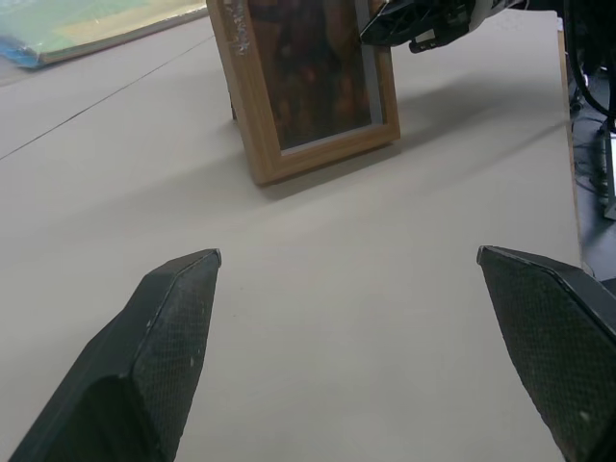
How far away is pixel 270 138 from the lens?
23.4cm

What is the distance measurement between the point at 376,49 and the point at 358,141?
0.194 feet

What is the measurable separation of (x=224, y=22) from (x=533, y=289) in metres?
0.199

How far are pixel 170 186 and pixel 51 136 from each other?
0.145 metres

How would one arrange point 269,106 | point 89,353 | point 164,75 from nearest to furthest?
point 89,353, point 269,106, point 164,75

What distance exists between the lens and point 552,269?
75 millimetres

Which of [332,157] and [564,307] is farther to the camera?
[332,157]

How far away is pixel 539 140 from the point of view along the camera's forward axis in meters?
0.278

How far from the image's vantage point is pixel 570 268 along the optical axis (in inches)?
2.96

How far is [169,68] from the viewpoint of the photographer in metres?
0.416

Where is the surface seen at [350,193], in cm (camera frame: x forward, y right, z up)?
(25.1, 2.8, 2.5)

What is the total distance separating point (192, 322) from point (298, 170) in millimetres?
181

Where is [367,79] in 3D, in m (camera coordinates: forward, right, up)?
(0.250, 0.039, 0.101)

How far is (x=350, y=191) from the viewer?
25.3 centimetres

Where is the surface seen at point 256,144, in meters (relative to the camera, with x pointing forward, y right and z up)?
(0.231, -0.031, 0.054)

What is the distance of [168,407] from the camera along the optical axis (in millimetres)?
66

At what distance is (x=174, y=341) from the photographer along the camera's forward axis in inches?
2.75

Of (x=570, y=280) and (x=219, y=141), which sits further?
(x=219, y=141)

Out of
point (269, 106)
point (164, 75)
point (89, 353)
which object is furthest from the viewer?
point (164, 75)

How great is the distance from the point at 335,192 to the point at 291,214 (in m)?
0.035

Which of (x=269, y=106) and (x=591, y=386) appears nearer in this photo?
(x=591, y=386)

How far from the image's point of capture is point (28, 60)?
42.0cm
